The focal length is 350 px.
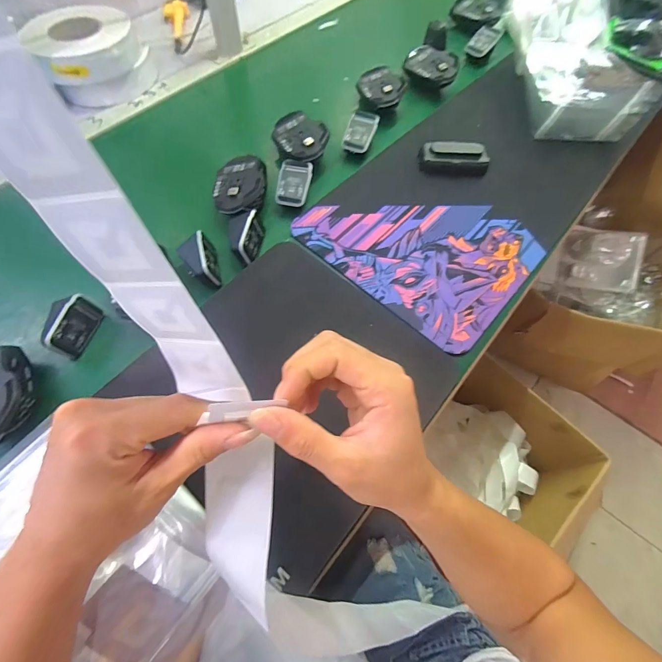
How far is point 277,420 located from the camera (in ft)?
0.603

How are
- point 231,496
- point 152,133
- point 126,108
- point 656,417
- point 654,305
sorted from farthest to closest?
point 656,417 > point 654,305 > point 152,133 > point 126,108 > point 231,496

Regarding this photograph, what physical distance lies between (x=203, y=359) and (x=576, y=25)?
3.156 feet

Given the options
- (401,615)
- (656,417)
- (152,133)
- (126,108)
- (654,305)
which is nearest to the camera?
(401,615)

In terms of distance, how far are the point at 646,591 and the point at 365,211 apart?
1.187 meters

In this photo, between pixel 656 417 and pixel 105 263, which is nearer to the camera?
pixel 105 263

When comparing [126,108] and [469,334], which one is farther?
[126,108]

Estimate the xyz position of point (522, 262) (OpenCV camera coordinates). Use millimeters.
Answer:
(267, -95, 492)

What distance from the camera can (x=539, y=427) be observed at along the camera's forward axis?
764 millimetres

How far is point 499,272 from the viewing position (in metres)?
0.485

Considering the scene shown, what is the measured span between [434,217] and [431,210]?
16 millimetres

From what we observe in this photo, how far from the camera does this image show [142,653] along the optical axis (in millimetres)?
242

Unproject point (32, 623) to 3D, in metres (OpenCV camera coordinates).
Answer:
(-0.147, 0.144, 0.171)

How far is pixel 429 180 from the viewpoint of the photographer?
55.9cm

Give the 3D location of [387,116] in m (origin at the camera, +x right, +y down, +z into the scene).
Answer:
(0.104, -0.394, 0.658)

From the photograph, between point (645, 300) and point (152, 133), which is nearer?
point (152, 133)

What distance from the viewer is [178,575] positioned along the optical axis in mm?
264

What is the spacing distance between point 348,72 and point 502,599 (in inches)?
42.57

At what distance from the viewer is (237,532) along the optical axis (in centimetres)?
22.9

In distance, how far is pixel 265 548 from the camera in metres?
0.227

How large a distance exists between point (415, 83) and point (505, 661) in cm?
87.6

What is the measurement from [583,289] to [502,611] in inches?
36.03

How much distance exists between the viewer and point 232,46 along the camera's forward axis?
707mm
